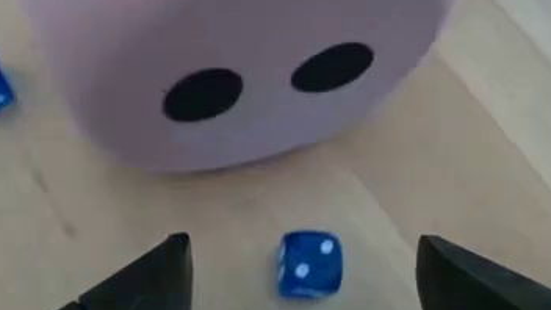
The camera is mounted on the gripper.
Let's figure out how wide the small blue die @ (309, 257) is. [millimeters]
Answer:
15 mm
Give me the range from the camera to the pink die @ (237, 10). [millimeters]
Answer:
78 mm
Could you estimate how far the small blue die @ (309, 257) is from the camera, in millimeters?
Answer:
120 mm
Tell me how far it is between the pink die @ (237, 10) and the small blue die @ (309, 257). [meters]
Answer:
0.06 m
